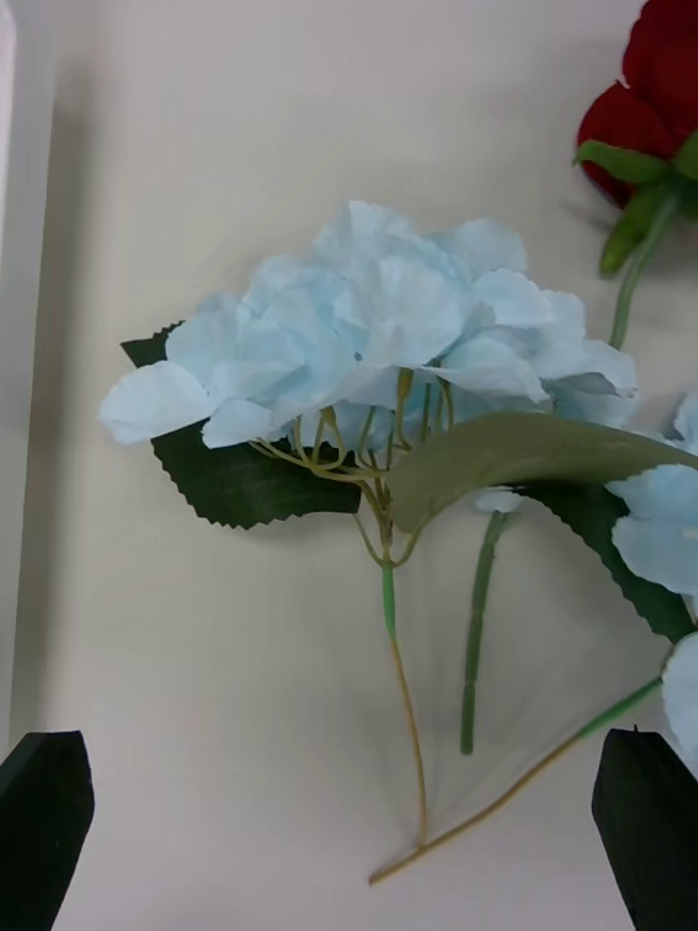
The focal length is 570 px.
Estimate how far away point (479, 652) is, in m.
0.266
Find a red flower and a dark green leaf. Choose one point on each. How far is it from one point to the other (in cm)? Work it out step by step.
Red flower: at (660, 63), depth ≈ 18.3 cm
Dark green leaf: at (628, 166), depth ≈ 19.6 cm
Difference across the image ≈ 2.7 cm
Depth difference = 19.6 - 18.3 = 1.3 cm
Total distance = √(difference across the image² + depth difference²) = √(2.7² + 1.3²) = 3.0 cm
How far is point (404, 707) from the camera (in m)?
0.271
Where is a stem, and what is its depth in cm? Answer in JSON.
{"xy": [498, 521], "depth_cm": 25.3}
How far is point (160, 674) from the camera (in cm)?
26.6
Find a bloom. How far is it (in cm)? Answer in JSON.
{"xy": [367, 298], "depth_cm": 14.8}
